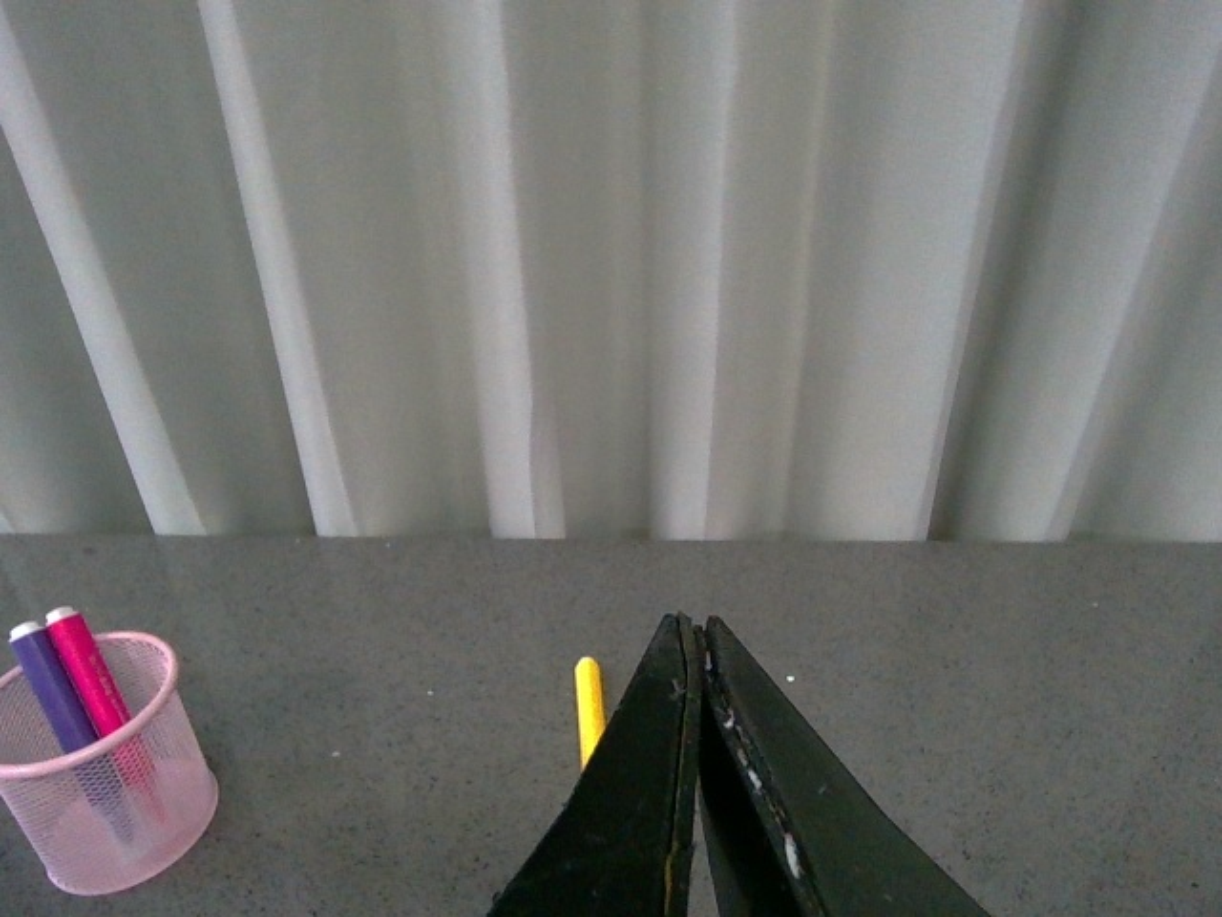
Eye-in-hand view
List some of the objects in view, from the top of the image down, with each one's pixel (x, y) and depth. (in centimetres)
- purple marker: [31, 646]; 36.4 cm
- pink marker: [81, 658]; 37.3 cm
- yellow marker: [589, 688]; 48.0 cm
- pink mesh cup: [111, 814]; 35.1 cm

